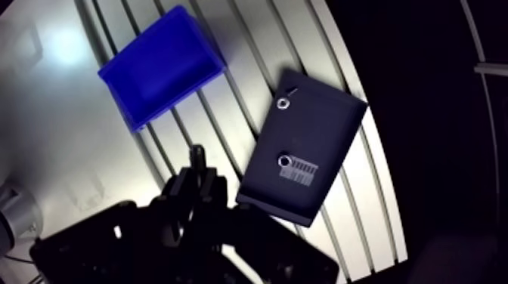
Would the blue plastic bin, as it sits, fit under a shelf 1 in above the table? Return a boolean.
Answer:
False
